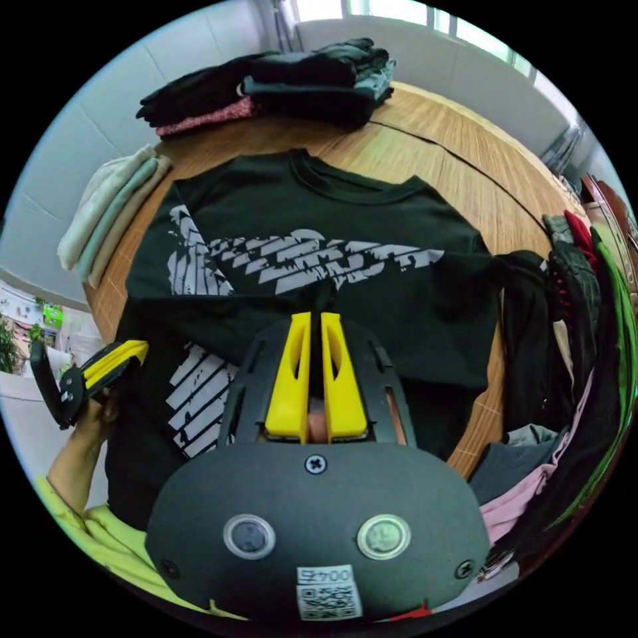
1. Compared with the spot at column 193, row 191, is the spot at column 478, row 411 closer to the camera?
yes
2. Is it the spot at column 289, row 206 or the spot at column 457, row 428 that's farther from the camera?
the spot at column 289, row 206
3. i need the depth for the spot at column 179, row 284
24.0 cm
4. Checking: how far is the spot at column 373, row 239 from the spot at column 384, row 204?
7.6 cm
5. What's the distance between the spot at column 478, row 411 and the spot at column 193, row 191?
64.5 cm
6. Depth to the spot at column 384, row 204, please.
24.8 cm
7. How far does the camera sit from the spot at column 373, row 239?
23.8 cm
